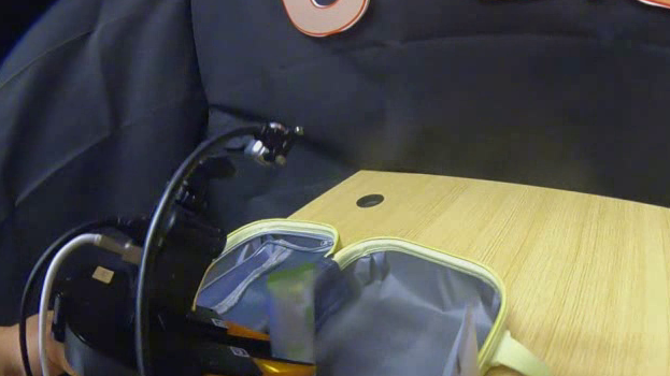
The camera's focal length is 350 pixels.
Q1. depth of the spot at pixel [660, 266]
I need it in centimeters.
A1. 28.2 centimeters

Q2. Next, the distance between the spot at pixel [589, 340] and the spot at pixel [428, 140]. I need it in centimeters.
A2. 49.0 centimeters

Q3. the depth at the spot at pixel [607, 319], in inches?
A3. 10.0 inches

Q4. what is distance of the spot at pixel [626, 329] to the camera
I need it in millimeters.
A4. 230 millimeters

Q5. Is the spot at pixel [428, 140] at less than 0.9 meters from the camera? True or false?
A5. True

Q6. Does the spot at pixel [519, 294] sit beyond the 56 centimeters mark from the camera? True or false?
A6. False

